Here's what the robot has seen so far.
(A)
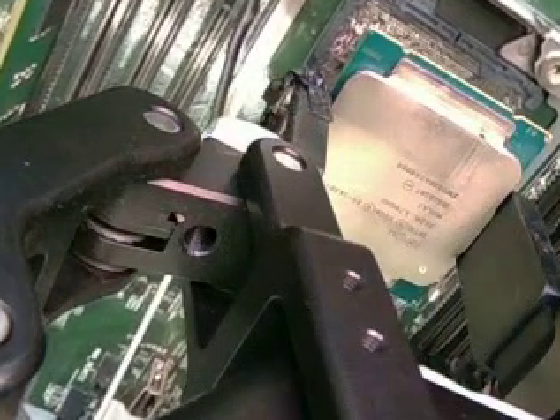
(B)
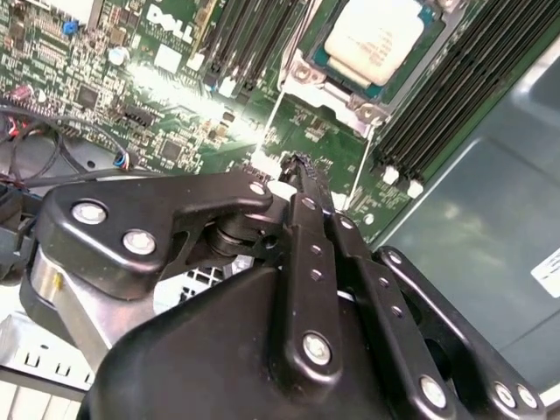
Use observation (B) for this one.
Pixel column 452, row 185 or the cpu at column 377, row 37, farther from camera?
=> pixel column 452, row 185
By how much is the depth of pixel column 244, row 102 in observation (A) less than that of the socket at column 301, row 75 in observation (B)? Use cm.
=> 2.9 cm
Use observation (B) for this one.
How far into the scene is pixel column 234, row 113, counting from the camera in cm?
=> 21.9 cm
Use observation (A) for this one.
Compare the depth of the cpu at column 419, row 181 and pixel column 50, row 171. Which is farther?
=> the cpu at column 419, row 181
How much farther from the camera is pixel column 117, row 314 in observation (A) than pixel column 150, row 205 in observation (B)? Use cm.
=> 12.8 cm
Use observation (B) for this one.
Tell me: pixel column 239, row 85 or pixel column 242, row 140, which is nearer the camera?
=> pixel column 239, row 85
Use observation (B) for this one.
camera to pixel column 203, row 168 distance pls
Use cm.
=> 23.9 cm
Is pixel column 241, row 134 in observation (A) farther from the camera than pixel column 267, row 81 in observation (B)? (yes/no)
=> no
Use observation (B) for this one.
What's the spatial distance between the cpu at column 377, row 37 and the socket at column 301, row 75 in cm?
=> 4.6 cm
